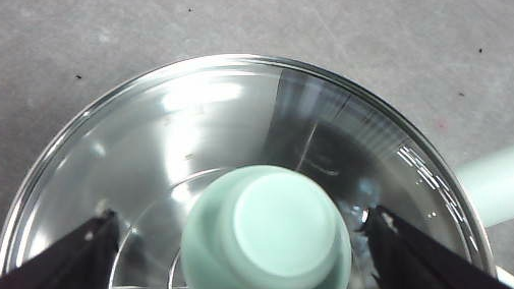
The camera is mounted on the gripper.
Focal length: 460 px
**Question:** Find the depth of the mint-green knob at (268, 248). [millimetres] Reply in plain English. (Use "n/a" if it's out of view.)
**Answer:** The mint-green knob at (268, 248) sits about 112mm away.

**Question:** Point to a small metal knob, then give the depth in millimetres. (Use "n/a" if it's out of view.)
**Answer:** n/a

